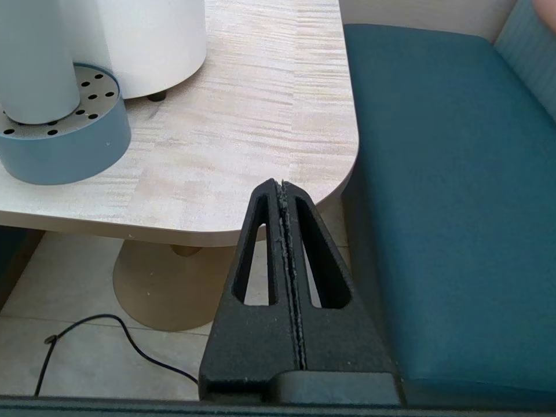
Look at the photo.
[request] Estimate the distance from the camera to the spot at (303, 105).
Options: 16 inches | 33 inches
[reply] 16 inches
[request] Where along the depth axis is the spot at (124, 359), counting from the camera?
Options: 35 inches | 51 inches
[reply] 35 inches
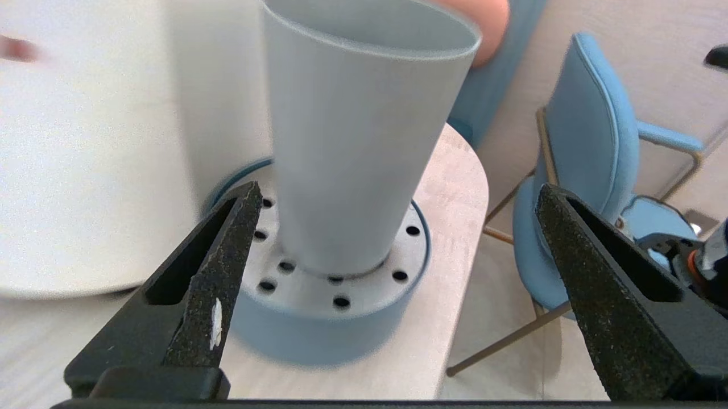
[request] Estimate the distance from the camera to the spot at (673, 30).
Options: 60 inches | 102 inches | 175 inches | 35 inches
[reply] 35 inches
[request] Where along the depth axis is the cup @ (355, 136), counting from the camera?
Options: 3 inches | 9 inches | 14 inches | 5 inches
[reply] 5 inches
